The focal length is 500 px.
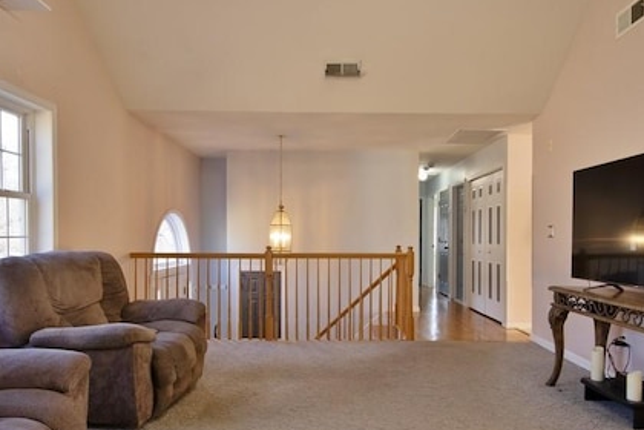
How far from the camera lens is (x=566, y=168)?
432cm

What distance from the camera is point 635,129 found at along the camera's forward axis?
11.2 ft

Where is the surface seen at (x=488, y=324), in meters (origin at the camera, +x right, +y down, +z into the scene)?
(2.07, 1.37, 6.13)

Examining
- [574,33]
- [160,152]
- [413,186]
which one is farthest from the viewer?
[413,186]

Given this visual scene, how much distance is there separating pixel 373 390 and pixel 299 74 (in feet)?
9.11

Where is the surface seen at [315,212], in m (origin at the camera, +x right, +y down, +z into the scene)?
(-0.10, -0.02, 7.41)

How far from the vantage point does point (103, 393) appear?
8.68 ft

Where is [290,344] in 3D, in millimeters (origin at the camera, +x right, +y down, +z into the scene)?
(-301, 1247, 4765)

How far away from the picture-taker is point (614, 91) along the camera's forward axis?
3670mm

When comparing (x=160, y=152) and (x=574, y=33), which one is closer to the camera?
(x=574, y=33)

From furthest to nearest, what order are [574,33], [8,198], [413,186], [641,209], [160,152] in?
1. [413,186]
2. [160,152]
3. [574,33]
4. [8,198]
5. [641,209]

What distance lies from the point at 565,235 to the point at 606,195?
1234mm

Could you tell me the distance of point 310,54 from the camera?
14.6 feet

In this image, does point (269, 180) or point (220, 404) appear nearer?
point (220, 404)

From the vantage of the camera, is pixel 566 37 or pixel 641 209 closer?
pixel 641 209

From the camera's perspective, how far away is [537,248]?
191 inches

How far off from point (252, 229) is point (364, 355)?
3481mm

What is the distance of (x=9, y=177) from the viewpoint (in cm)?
345

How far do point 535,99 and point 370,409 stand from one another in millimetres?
3269

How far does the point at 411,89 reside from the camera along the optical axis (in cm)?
464

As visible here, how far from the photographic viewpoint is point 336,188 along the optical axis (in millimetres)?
7394

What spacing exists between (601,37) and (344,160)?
4021 mm

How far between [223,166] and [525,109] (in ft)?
15.9
